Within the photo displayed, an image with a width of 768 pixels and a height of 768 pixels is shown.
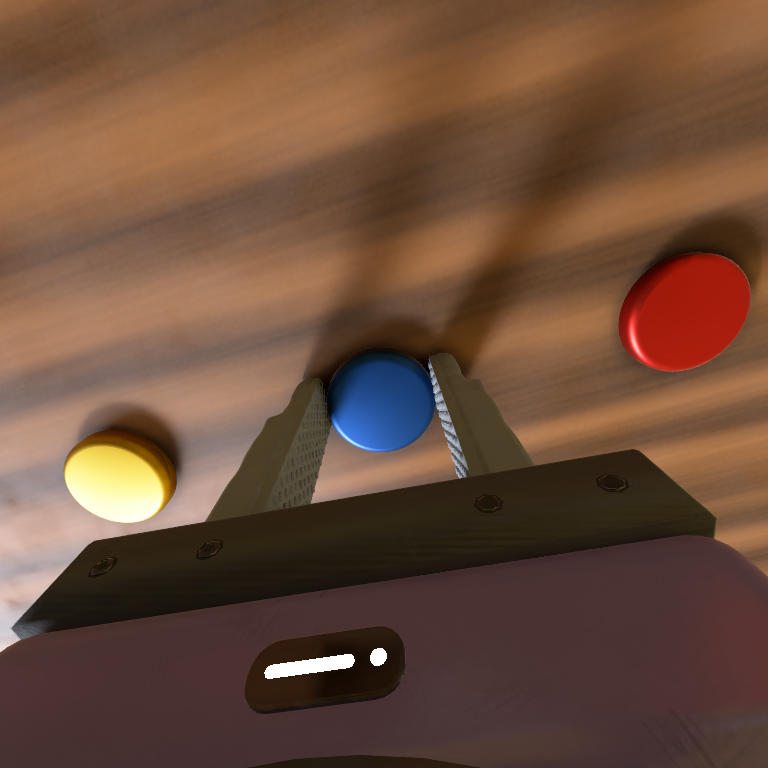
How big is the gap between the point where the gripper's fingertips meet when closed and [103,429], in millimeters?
139

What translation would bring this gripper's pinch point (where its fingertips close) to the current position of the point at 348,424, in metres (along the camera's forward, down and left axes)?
(-0.003, 0.017, 0.014)

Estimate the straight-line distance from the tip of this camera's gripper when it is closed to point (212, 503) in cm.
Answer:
11.3

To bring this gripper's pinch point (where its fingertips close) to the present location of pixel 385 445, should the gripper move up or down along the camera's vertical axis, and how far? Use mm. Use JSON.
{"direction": "down", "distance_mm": 27}

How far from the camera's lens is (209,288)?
168 millimetres

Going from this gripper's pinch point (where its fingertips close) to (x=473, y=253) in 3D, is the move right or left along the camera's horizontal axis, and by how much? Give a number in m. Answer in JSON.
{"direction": "right", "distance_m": 0.040}

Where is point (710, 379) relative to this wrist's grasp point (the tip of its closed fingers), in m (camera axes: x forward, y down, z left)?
(0.002, -0.005, -0.160)

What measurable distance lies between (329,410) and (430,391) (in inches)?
1.88

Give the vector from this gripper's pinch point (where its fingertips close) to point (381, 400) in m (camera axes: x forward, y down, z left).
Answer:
(-0.007, 0.005, -0.001)

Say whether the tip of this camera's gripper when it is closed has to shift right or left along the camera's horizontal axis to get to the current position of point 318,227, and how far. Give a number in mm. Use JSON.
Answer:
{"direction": "left", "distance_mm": 24}

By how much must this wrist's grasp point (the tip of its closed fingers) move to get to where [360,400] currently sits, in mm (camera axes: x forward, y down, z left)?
(-7, 5, 8)

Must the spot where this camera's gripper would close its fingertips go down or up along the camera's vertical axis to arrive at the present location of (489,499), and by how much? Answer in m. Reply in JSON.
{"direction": "down", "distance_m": 0.017}

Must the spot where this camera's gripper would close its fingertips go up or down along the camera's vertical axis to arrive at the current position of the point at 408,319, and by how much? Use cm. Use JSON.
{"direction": "up", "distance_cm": 3.2}

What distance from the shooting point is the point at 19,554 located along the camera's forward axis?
0.221 m

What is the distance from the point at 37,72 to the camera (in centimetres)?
13.9

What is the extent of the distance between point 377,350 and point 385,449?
0.161 feet

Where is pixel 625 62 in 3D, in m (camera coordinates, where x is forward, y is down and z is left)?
(0.140, -0.117, -0.088)

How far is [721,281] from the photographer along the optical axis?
6.32 inches

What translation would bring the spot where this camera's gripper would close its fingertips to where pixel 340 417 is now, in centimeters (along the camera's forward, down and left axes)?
(-0.4, 1.3, 1.8)

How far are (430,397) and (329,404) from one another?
47 mm
